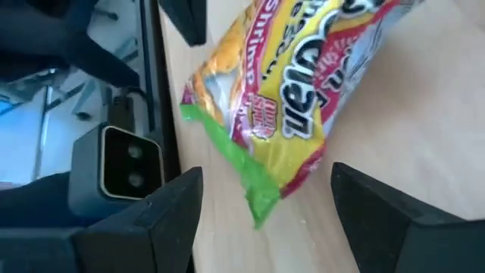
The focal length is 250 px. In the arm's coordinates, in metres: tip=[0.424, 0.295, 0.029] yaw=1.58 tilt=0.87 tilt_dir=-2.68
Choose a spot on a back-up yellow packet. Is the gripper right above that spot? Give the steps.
Back-up yellow packet: at (271, 86)
Spot straight below the gripper: (264, 178)
Gap right in the image ≈ 0.012 m
Gap up in the image ≈ 0.033 m
Image right, in the arm's axes = (cos(yaw), sin(yaw)) = (cos(1.58), sin(1.58)) = (-0.009, 1.000)
Image up, in the arm's axes = (-sin(yaw), cos(yaw)) = (-1.000, -0.009)
Move = gap right × image right + gap up × image up = 0.012 × (-0.009, 1.000) + 0.033 × (-1.000, -0.009) = (-0.033, 0.012) m
Target = tip + move = (0.424, 0.295) + (-0.033, 0.012) = (0.391, 0.307) m
Distance to move = √((-0.033)² + 0.012²) = 0.035 m
Lined up (within 0.02 m)? 0.035 ≥ 0.02, so no
